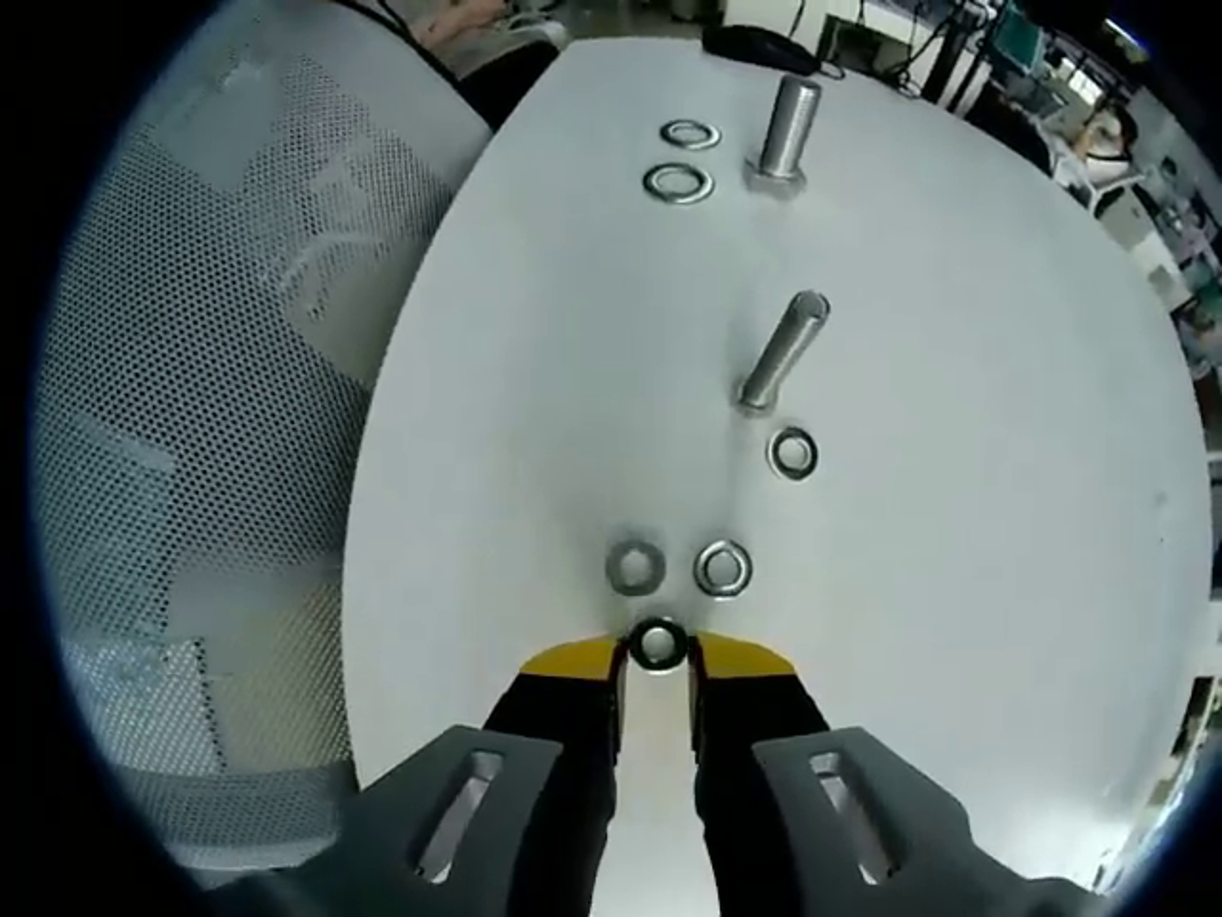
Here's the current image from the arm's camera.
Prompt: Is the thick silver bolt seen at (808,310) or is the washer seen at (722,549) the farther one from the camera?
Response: The washer.

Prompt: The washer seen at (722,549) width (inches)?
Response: About 0.8in.

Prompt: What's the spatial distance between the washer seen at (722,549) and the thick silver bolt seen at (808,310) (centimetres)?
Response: About 8.0cm.

